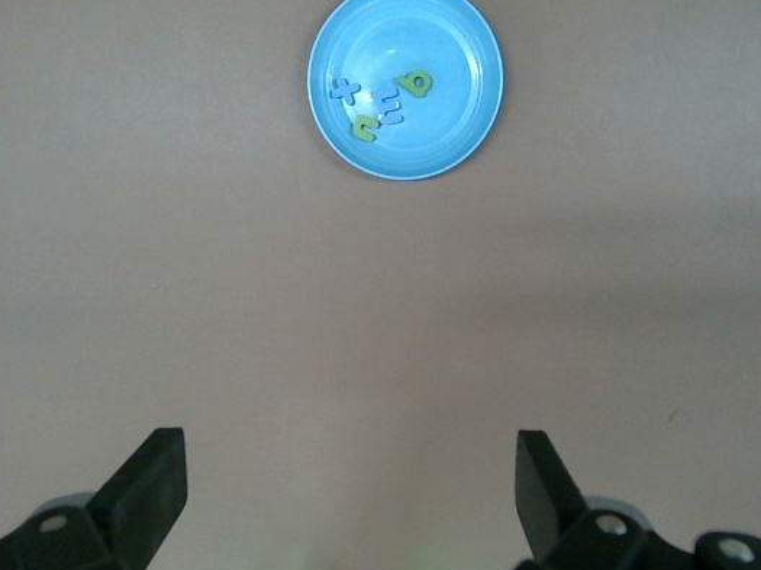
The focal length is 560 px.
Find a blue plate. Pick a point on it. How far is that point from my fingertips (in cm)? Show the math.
Where the fingertips would meet: pixel (350, 462), depth: about 16.4 cm
Blue plate: pixel (405, 73), depth: about 58.8 cm
Ahead = object depth - fingertip depth = 58.8 - 16.4 = 42.4 cm
Right of the fingertips: about 3.1 cm
Down from the fingertips: about -24.7 cm
Total distance = sqrt(ahead^2 + right^2 + down^2) = sqrt(42.4^2 + 3.1^2 + (-24.7)^2) = 49.2 cm
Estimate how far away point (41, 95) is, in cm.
60.8
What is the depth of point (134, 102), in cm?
60.6
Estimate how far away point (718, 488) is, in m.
0.662
